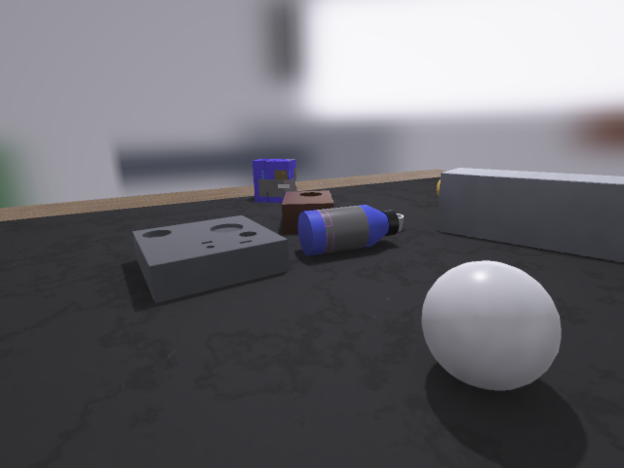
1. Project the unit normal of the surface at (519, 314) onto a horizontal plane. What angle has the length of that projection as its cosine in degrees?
39 deg.
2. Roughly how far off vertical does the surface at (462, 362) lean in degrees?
12 deg.
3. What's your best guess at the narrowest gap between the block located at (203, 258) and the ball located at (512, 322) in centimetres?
16.7 cm.
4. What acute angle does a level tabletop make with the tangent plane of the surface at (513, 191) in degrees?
90 deg.
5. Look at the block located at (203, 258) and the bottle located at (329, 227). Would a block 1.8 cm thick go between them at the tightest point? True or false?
True.
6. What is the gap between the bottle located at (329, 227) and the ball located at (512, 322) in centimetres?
17.2 cm.
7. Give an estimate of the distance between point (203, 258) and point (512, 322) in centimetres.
23.7 cm.
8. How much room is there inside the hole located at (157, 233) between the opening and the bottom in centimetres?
0.7 cm.
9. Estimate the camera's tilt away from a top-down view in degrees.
74 deg.
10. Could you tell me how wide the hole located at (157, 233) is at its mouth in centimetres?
2.9 cm.
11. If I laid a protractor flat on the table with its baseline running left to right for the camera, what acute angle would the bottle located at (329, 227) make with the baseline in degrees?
21 deg.
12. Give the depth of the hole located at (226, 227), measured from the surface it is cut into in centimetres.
0.4 cm.
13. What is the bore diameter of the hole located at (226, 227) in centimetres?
3.6 cm.
